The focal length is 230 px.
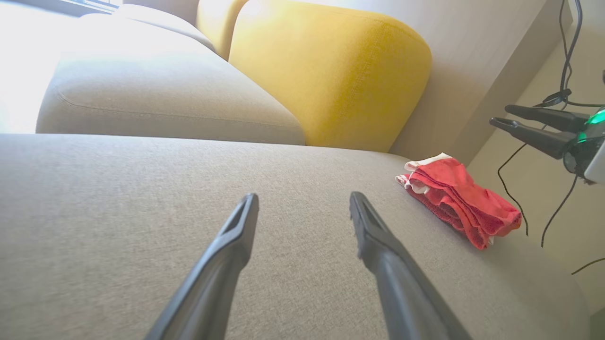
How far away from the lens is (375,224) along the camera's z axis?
8.3 cm

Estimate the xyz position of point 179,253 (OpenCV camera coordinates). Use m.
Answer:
(-0.085, 0.051, 0.158)

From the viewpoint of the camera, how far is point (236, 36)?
132.3 cm

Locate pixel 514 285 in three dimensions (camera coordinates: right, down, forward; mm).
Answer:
(274, 137, 286)

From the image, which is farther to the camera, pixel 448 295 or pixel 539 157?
pixel 539 157

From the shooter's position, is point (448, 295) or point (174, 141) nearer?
point (448, 295)

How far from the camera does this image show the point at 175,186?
0.213 metres

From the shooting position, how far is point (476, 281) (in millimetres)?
258

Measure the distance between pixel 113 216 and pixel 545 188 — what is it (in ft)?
3.429

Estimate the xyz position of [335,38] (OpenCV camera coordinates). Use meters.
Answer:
(0.096, -0.416, 0.668)

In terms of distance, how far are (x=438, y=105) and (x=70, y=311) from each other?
881 mm

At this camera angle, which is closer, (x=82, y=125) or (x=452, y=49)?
(x=82, y=125)

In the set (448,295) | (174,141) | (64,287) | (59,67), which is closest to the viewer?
(64,287)

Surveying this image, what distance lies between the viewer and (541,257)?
0.393 metres

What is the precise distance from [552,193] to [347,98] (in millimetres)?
700

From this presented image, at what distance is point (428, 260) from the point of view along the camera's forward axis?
25.4cm

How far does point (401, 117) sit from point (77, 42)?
0.970 meters

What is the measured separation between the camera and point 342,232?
0.239 m

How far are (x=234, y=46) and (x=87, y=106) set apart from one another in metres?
1.170

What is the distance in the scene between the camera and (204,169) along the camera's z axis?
25.5cm

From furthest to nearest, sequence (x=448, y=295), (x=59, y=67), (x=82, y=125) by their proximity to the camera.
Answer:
(x=59, y=67), (x=82, y=125), (x=448, y=295)

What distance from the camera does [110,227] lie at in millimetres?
156

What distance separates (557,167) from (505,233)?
0.632m
